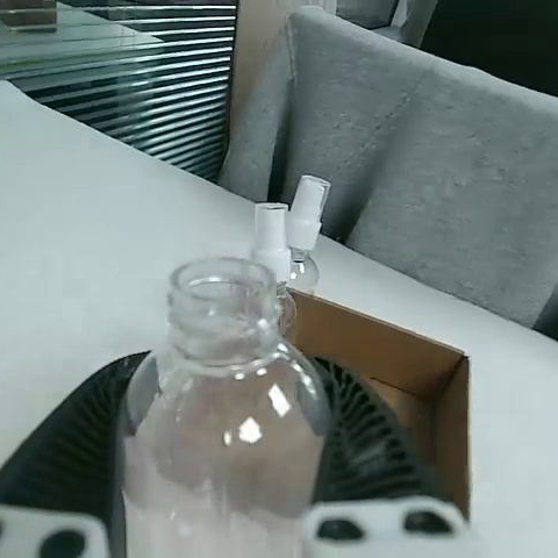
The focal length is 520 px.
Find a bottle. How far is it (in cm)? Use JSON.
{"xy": [303, 221], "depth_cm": 30.9}
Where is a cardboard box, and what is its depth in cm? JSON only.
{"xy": [420, 374], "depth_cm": 38.3}
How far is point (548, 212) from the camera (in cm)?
44.4
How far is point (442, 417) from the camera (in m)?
0.356
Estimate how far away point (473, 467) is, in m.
0.358
